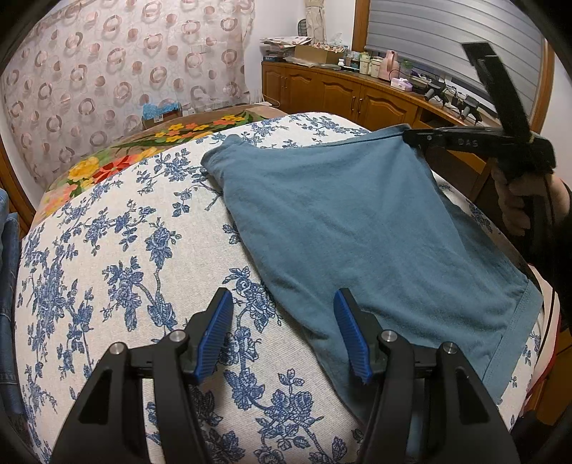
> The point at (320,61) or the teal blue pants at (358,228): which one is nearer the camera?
teal blue pants at (358,228)
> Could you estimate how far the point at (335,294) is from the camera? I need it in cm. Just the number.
11.1
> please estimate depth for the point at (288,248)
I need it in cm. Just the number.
12.9
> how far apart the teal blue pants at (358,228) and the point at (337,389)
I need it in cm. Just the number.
10.3
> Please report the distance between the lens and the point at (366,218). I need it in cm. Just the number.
15.2
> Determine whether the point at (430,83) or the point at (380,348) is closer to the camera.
point at (380,348)
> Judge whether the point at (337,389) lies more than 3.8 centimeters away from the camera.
Yep.
